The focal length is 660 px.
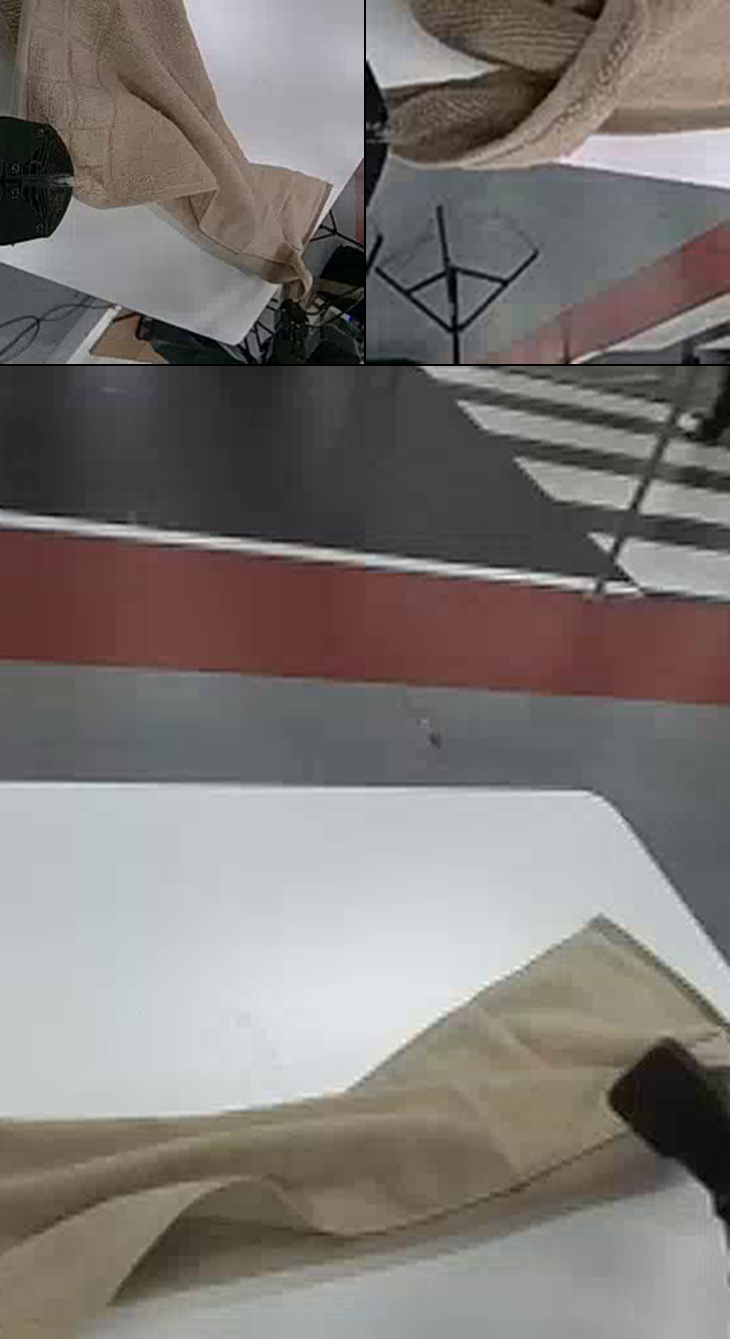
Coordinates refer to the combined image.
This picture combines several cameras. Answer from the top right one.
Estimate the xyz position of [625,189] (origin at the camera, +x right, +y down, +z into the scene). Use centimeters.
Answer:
(29.2, 2.5, 245.1)

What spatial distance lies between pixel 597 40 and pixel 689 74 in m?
0.120

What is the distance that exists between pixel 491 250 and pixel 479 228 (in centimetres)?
27.9

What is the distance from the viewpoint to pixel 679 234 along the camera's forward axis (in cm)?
296.9

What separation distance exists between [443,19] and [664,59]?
0.119m

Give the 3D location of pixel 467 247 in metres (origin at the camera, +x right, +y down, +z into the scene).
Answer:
(-0.323, 0.264, 2.789)

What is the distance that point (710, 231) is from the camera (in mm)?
2989

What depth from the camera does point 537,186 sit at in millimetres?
2330

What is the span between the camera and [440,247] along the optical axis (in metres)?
2.728

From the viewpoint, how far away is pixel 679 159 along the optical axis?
0.411 meters

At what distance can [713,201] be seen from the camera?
2658 millimetres

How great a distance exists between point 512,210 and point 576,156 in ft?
6.997

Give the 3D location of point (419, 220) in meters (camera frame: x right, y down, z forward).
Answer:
(-0.466, 0.134, 2.490)

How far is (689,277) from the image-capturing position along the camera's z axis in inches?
141.54

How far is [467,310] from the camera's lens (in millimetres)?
3485

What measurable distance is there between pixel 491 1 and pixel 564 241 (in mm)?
2688

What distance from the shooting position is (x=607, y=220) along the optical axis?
2.711 meters
